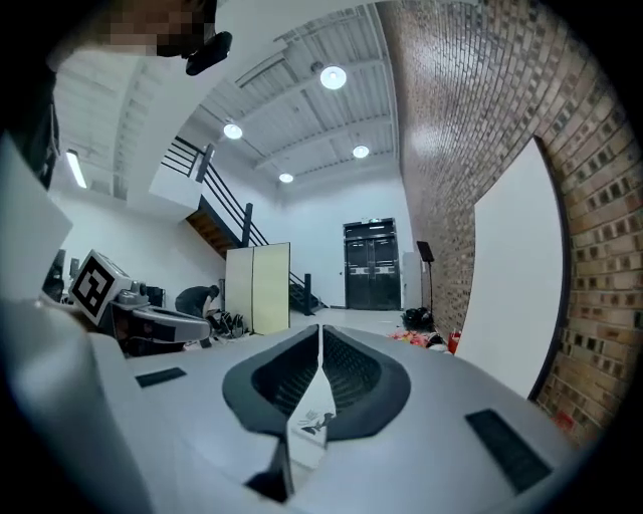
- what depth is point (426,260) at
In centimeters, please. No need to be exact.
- 223 centimeters, roughly.
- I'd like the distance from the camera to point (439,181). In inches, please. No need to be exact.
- Roughly 71 inches from the viewpoint.
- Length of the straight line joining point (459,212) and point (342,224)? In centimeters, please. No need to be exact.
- Approximately 449 centimeters.
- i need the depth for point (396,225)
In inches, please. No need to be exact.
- It's 194 inches away.
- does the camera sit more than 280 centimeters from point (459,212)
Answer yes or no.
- no
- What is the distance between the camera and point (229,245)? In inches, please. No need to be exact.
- Point (229,245) sits about 153 inches away.
